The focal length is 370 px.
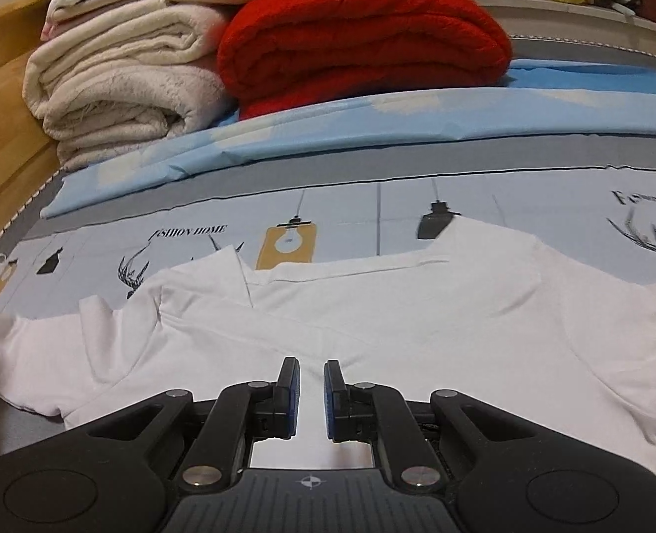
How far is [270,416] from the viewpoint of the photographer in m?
0.092

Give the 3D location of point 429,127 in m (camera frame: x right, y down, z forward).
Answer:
(0.156, -0.212, 0.526)

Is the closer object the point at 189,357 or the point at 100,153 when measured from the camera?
the point at 189,357

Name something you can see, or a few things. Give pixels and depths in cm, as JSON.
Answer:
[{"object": "white shirt", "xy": [365, 305], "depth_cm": 33.0}, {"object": "folded red blanket", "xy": [356, 32], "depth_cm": 57.5}, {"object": "light blue sheet", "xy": [464, 112], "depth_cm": 54.0}, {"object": "folded cream blanket", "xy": [116, 92], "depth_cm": 66.6}, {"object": "printed bed sheet", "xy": [345, 206], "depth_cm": 44.4}]

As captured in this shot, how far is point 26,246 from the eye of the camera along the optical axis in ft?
2.009

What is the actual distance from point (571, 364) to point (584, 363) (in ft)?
0.040

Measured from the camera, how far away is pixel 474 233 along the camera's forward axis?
36.0cm

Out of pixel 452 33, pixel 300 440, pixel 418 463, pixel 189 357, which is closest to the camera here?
pixel 418 463

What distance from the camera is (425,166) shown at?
0.477 metres

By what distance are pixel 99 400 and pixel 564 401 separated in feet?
1.353

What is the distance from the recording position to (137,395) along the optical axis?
11.85 inches

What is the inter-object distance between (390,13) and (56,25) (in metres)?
0.832

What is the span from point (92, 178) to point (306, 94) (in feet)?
1.685

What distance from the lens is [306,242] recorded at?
0.411 metres

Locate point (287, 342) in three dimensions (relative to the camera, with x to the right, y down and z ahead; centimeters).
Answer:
(-3.5, 6.6, 31.8)

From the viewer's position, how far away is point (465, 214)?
390mm

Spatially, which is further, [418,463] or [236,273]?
[236,273]

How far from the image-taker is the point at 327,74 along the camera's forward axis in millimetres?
663
